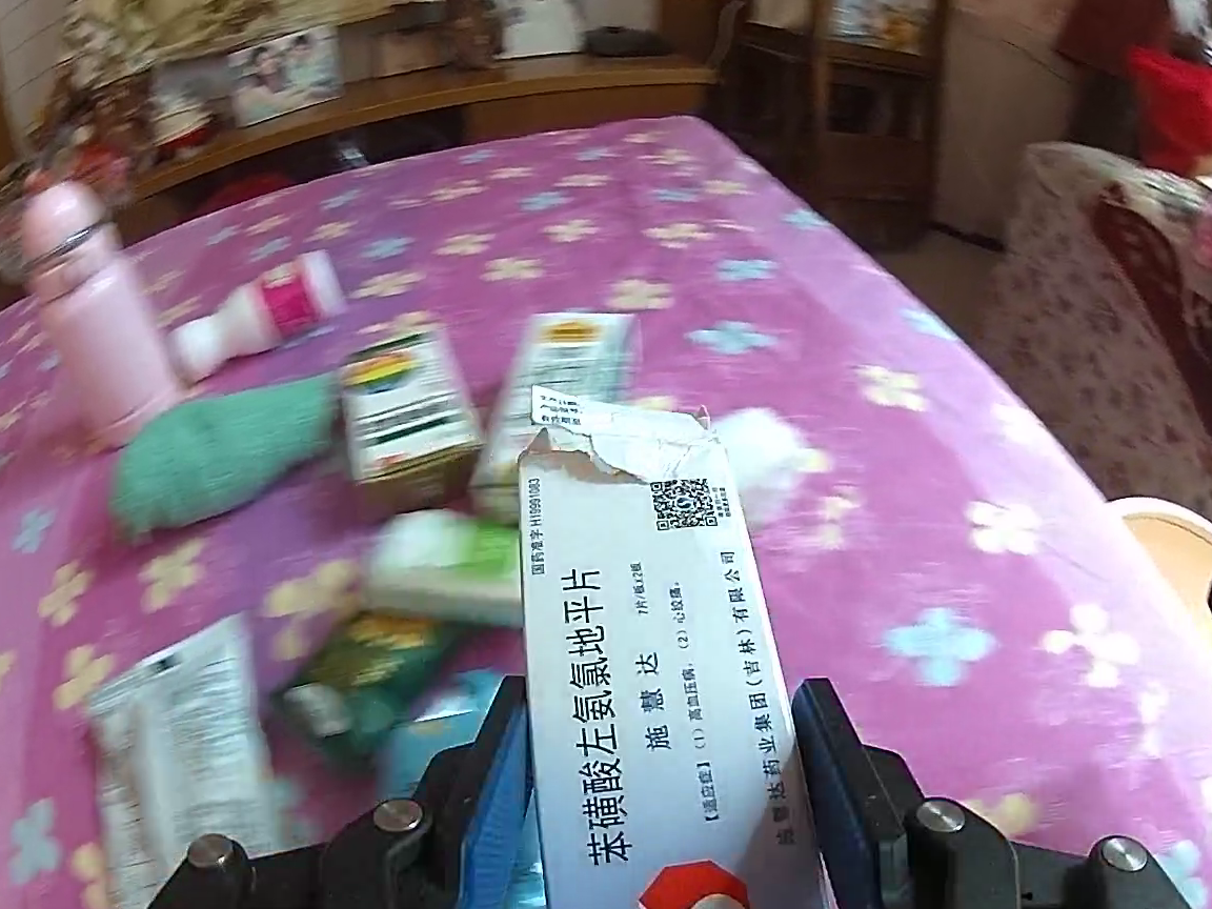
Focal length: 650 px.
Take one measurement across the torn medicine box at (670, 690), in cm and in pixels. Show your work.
Physical size ≈ 4.4 cm
Endpoints: (529, 707), (782, 677)
Size in the image = sqrt((782 - 529)^2 + (707 - 677)^2) = 255 px
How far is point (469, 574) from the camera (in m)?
0.21
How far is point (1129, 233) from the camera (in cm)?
59.5
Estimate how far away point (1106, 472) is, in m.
0.79
